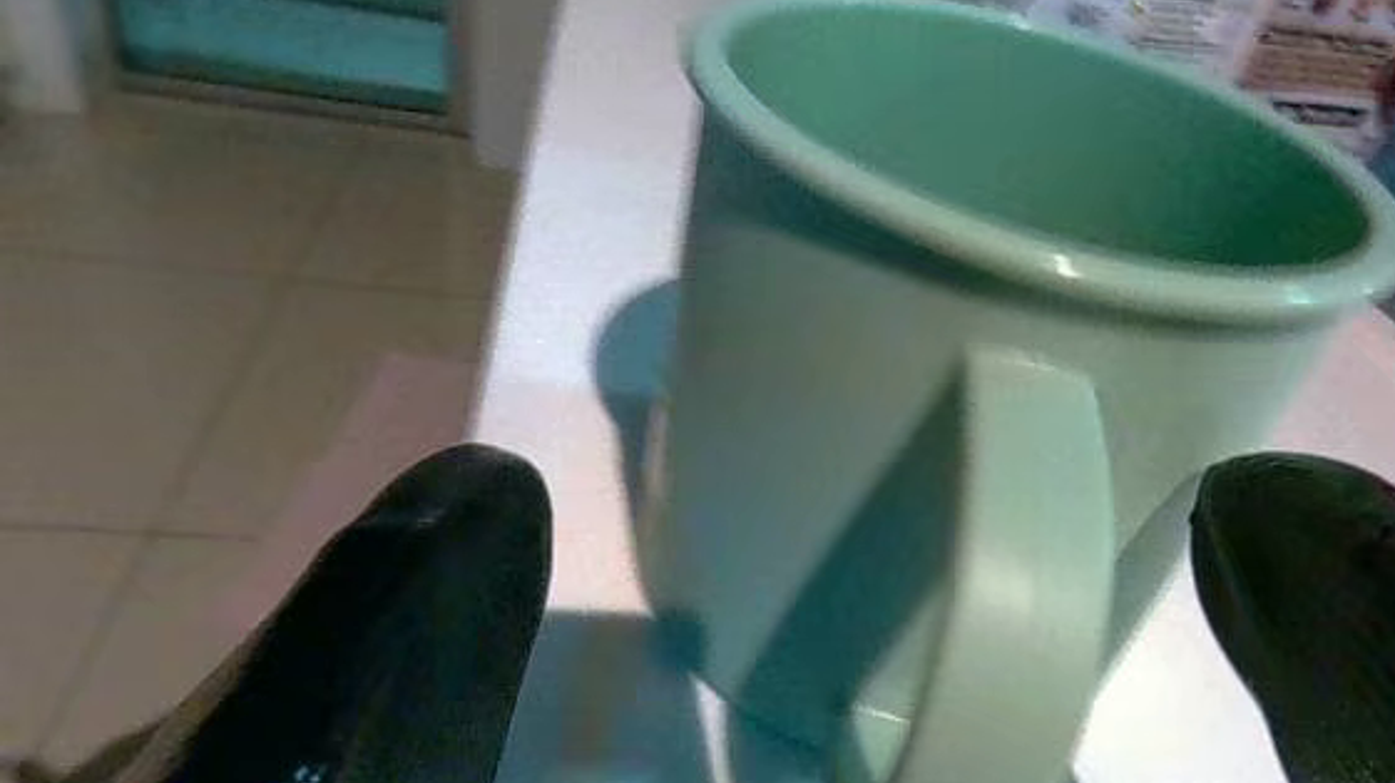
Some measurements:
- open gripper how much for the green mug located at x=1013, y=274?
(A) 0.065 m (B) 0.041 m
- (A) 0.065 m
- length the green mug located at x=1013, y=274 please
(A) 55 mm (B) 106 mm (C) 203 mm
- (B) 106 mm
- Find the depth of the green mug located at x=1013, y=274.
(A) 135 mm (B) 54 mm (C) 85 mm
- (C) 85 mm
